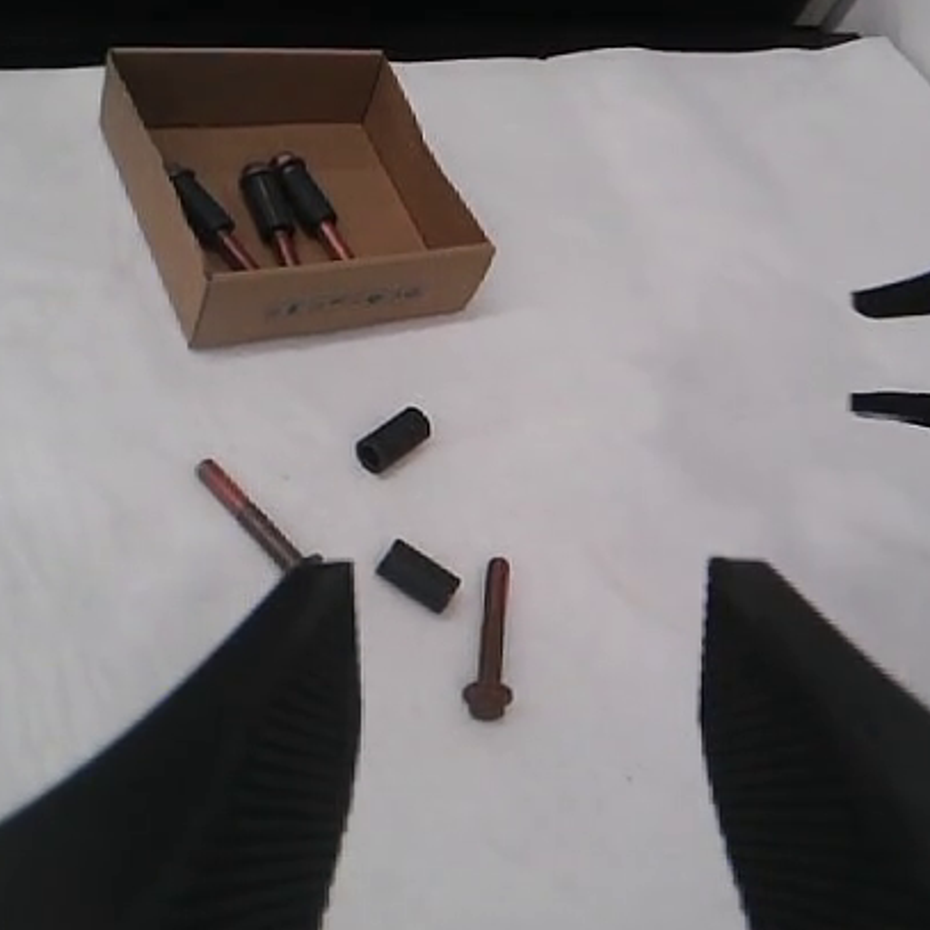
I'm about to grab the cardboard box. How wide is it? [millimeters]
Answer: Probably around 161 mm.
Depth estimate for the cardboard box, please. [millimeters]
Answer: Roughly 610 mm.
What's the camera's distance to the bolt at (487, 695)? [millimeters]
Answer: About 466 mm from the camera.
